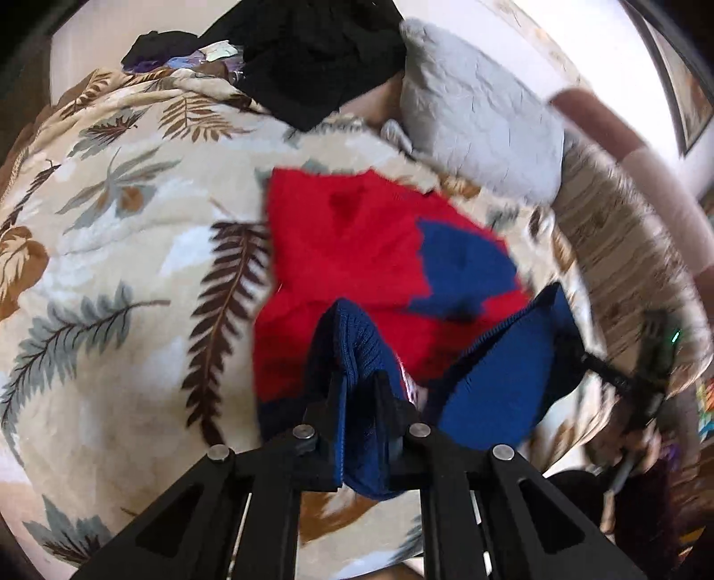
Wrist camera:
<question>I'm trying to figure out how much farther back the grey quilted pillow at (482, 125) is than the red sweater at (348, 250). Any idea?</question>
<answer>~0.179 metres</answer>
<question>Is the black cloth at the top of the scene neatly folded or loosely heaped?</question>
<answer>Loosely heaped</answer>
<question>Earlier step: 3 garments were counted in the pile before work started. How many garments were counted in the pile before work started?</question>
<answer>3 garments were counted in the pile.</answer>
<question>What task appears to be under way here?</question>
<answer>Folding a garment</answer>
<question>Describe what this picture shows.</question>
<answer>Black grippers are handling a red and blue knitted garment on a cream, leaf-patterned cover, with a grey pillow, a dark cloth and a striped cushion nearby.</answer>
